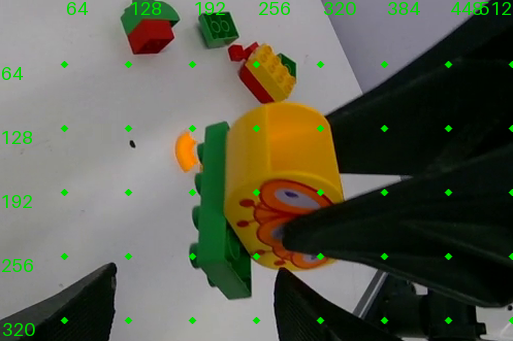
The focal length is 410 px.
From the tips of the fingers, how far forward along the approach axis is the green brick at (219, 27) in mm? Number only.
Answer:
381
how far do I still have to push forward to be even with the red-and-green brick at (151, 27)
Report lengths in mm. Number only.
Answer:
304
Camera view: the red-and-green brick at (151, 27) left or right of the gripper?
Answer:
left
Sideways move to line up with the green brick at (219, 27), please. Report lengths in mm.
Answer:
right by 12
